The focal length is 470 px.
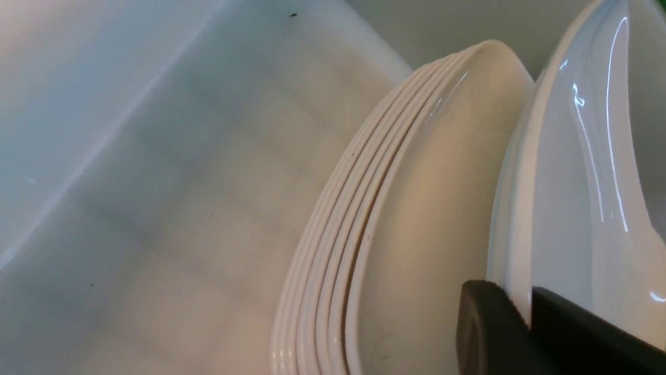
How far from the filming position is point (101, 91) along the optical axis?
0.210m

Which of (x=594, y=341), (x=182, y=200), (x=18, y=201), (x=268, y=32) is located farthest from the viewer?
(x=268, y=32)

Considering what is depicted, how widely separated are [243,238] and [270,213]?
0.067ft

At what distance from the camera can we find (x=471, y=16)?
29.2cm

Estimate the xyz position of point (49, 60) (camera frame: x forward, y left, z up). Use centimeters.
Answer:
(20.1, 12.2, 5.7)

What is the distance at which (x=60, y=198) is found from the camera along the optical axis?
7.48 inches

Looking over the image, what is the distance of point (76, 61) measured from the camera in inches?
8.18

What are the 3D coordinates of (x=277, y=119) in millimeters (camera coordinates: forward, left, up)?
(263, 33, 41)

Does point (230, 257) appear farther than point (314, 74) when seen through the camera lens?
No

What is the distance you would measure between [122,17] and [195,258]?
0.393ft

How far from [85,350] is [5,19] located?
13.9cm

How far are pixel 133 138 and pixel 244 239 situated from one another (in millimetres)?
69

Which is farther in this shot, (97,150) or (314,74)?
(314,74)

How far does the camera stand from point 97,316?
0.186m

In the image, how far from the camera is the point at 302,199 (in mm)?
260

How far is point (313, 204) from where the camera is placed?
0.863 ft

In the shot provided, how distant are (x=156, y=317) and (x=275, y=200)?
0.270ft

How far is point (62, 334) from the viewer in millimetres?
177

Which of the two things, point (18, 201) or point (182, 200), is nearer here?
point (18, 201)

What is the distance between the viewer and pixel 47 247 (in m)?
0.183

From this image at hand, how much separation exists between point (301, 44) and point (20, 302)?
198 millimetres

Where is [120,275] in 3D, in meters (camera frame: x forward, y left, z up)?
(0.195, 0.088, -0.034)

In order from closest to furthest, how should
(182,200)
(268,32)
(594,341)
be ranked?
(594,341) → (182,200) → (268,32)
